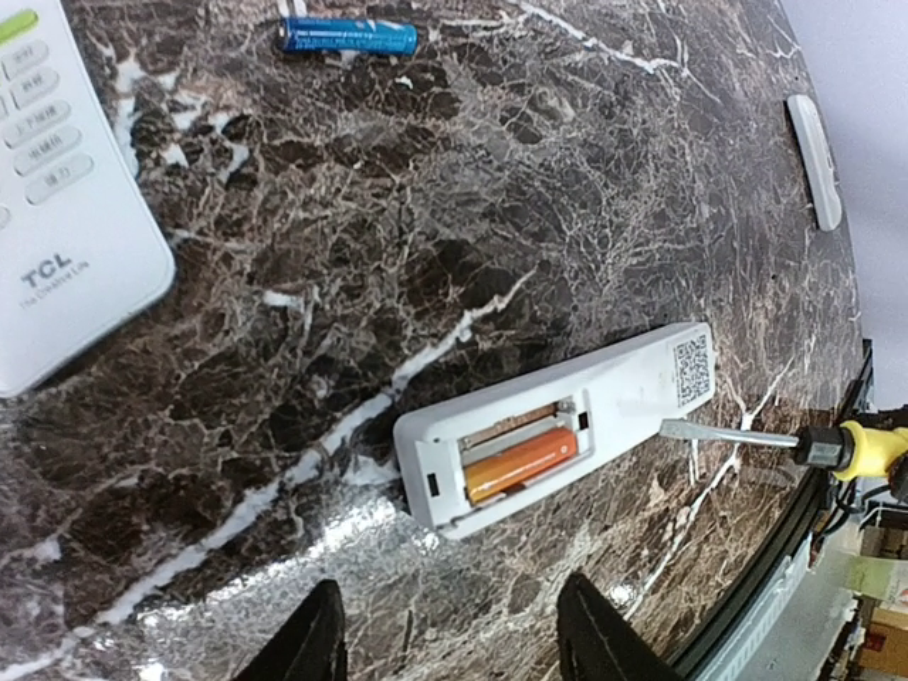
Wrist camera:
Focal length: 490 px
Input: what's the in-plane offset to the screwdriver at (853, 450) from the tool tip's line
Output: 4.9 inches right, 0.5 inches up
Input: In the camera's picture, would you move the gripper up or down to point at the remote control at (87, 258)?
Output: up
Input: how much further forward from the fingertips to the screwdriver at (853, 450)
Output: 1.0 inches
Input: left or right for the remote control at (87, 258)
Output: left
